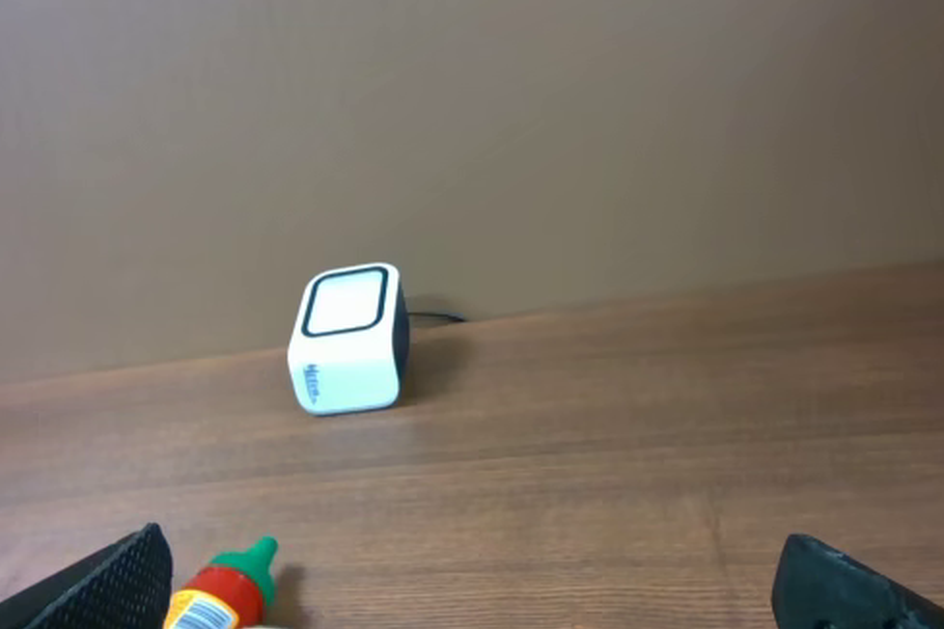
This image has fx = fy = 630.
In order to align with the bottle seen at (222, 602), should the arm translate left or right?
Going by the photo, left.
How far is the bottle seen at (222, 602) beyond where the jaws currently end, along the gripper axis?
5.9 inches along the approach axis.
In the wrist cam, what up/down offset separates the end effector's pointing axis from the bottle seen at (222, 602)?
Looks like 6.9 inches down.
